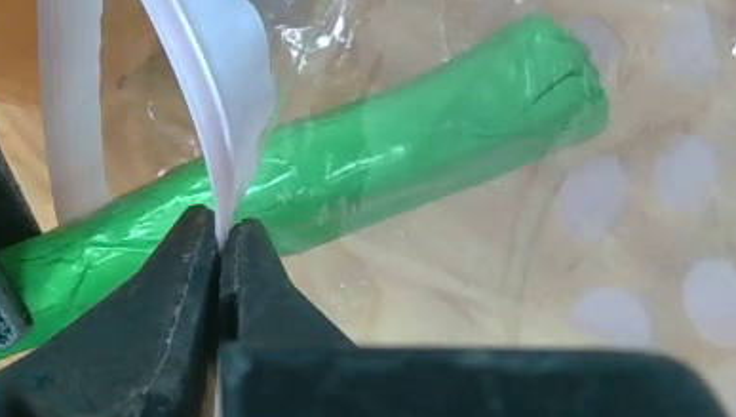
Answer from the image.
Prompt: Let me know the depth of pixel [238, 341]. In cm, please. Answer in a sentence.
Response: The camera is 9.0 centimeters from pixel [238, 341].

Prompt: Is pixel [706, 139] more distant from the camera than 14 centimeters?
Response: Yes

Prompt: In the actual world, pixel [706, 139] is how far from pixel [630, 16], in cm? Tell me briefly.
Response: 5.8 centimeters

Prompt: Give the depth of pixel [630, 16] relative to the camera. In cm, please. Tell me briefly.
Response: 34.6 centimeters or so.

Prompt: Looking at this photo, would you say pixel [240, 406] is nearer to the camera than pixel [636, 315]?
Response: Yes

